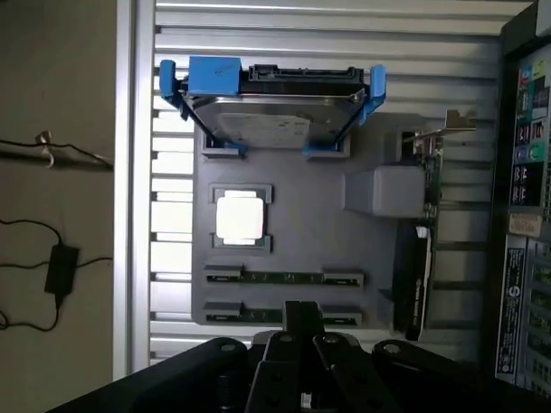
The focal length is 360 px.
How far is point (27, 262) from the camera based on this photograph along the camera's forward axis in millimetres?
1217

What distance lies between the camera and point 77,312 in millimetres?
1217

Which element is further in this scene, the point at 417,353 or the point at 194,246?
the point at 194,246

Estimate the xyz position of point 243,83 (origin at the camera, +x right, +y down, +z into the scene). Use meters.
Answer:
(-0.017, -0.064, 0.186)

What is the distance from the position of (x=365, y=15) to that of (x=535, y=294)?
0.30 meters

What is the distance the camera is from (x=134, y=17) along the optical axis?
343 mm

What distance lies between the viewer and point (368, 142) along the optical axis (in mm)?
333

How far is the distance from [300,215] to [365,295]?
0.10 metres

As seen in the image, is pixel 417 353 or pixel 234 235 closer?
pixel 417 353

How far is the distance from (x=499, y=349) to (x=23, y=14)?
1615 mm

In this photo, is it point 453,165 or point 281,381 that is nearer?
point 281,381

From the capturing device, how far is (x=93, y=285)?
121.0 cm

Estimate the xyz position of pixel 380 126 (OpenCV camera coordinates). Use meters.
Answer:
(0.098, -0.074, 0.333)

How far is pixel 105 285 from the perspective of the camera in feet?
3.96

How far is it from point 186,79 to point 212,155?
0.13 m

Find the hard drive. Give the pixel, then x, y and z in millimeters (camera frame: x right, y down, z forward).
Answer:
(273, 117), at (-1, -55, 219)

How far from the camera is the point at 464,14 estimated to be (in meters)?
0.34

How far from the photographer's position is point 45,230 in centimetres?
120.9
